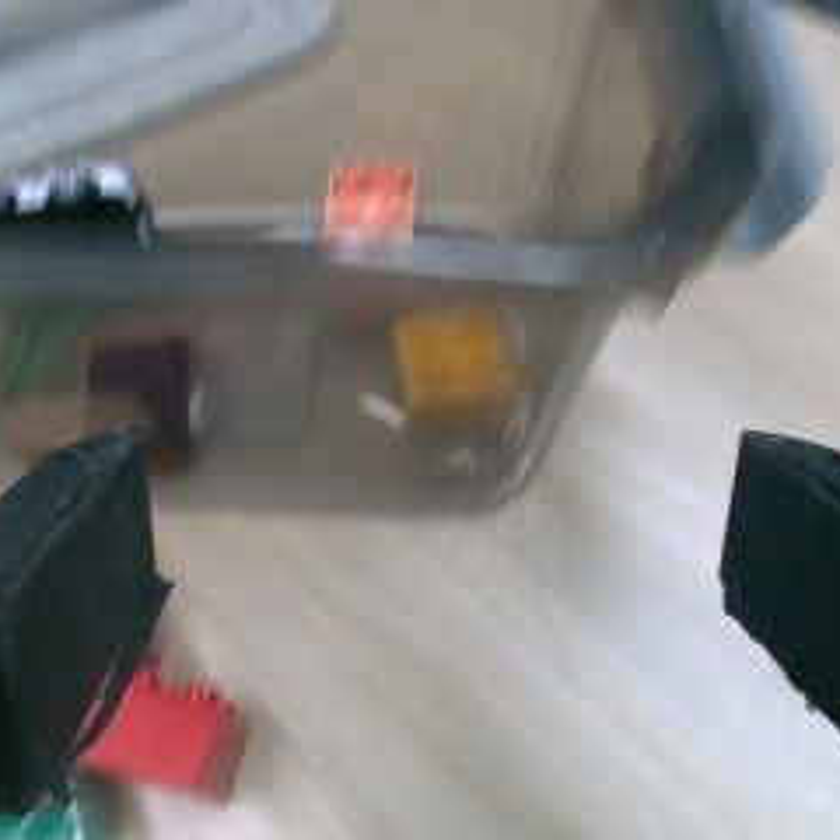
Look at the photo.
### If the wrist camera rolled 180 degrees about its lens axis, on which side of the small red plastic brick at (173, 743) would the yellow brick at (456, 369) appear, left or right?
Left.

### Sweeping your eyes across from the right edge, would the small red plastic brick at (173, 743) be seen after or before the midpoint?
After.

